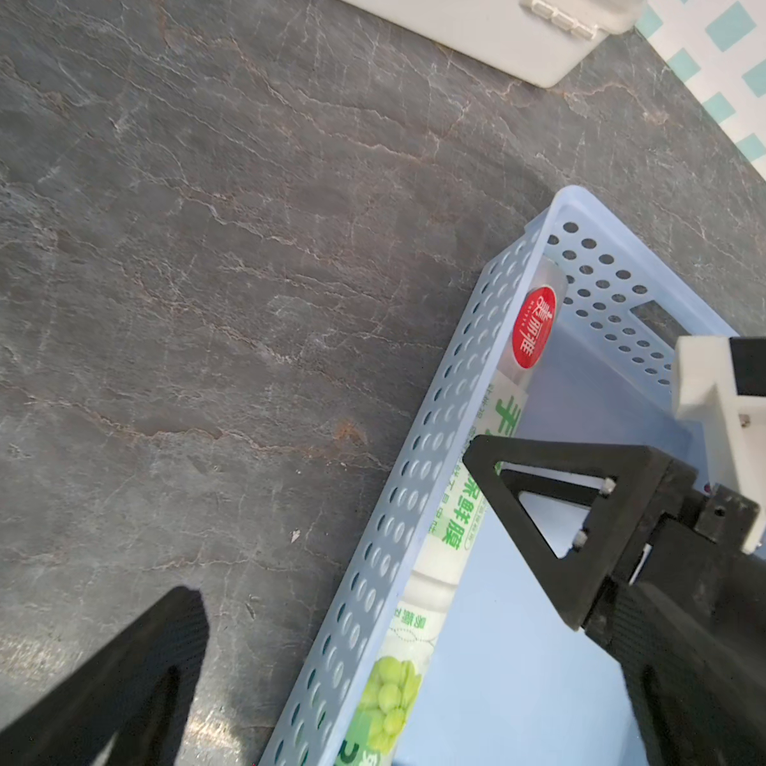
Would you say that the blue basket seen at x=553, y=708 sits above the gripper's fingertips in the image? no
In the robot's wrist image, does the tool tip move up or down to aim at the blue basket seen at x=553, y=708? down
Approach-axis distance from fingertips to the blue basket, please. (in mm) roughly 92 mm
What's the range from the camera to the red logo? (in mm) roughly 249 mm
